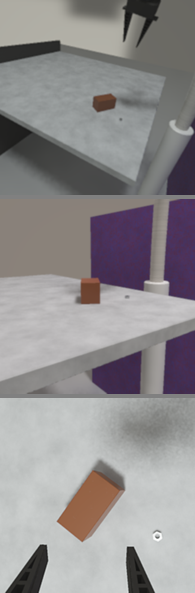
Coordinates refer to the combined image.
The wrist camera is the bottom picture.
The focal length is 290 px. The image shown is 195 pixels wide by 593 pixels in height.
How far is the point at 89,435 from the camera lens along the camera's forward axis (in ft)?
1.531

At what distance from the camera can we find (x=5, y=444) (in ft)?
1.649

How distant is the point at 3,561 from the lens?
0.508 m

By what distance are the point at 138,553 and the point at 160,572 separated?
0.043m

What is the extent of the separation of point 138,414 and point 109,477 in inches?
4.32

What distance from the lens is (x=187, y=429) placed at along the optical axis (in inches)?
16.97

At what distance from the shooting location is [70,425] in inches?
18.65

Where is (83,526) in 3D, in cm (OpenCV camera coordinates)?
(-2.0, 4.4, 41.3)

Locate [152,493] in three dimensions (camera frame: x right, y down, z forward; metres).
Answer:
(0.087, -0.003, 0.445)

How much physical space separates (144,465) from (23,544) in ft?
0.809

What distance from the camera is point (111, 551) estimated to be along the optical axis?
46.2cm

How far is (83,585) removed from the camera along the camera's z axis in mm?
475

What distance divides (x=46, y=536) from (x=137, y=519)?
158 mm

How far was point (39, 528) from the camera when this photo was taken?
491mm
